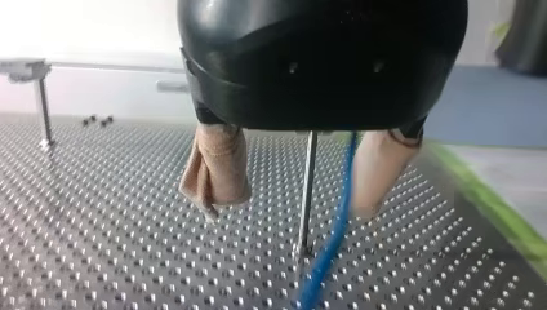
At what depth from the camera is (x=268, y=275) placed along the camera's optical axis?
30.6 centimetres

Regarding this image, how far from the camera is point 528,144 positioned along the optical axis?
2.446 ft

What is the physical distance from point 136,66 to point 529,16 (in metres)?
1.13

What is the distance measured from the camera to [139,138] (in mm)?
600

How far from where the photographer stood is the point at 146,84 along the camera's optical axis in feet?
3.68

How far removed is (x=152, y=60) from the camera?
116.1cm

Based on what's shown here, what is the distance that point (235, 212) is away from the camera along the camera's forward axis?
401 mm

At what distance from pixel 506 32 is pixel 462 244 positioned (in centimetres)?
118.9

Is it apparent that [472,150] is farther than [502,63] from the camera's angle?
No

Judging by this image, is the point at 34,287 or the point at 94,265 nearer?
the point at 34,287

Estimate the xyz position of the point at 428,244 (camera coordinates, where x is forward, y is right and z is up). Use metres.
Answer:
(0.367, 0.141, -0.072)

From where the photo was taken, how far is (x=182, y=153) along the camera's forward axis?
0.56 meters

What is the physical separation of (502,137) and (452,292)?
1.884ft

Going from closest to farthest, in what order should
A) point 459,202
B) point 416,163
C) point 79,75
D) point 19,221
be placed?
point 19,221 → point 459,202 → point 416,163 → point 79,75

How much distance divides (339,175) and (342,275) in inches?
8.60

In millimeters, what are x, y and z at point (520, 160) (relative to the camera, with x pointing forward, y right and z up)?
(646, 398, 10)

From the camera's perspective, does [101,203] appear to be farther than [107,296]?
Yes

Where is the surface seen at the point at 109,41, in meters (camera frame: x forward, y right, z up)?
(1.252, -0.537, 0.398)

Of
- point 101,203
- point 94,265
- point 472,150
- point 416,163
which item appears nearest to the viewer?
point 94,265

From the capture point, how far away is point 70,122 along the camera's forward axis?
2.160ft

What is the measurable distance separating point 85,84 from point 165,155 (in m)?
0.72

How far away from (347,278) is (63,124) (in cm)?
54.4

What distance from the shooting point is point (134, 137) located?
602 mm
